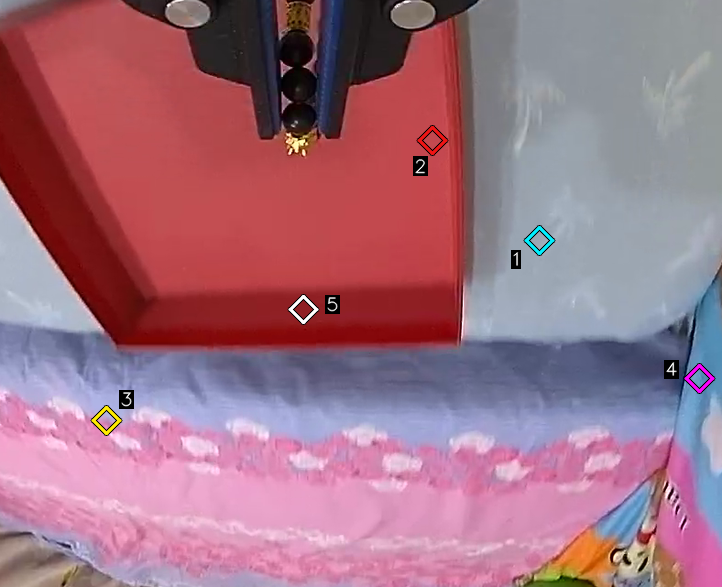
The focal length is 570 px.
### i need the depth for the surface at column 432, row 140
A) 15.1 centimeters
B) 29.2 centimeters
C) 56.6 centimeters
B) 29.2 centimeters

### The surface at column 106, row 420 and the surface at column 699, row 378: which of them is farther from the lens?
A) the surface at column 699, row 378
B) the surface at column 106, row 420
B) the surface at column 106, row 420

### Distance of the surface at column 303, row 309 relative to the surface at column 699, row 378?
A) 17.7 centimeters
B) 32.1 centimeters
B) 32.1 centimeters

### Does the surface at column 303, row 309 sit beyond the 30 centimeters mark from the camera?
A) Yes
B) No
A) Yes

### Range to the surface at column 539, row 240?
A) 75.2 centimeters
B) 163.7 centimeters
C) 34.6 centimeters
C) 34.6 centimeters

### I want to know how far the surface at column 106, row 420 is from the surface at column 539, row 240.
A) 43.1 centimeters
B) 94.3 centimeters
A) 43.1 centimeters

